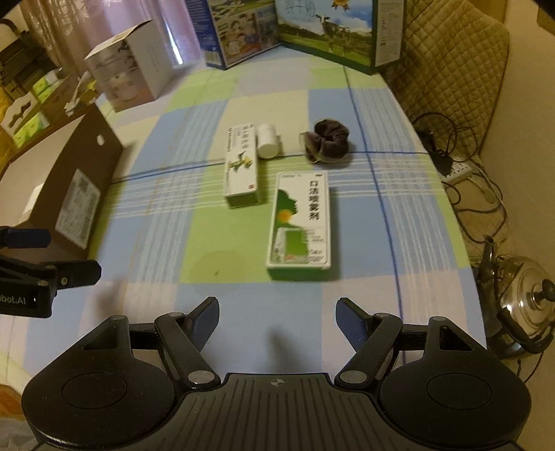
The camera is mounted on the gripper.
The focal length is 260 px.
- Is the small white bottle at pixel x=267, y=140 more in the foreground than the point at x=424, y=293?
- no
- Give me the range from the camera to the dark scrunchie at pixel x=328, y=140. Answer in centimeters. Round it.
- roughly 30 cm
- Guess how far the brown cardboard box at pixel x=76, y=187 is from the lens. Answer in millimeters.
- roughly 275 mm
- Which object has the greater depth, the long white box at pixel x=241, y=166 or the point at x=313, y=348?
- the long white box at pixel x=241, y=166
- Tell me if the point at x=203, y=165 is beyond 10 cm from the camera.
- yes
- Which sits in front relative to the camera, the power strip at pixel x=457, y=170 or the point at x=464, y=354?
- the point at x=464, y=354
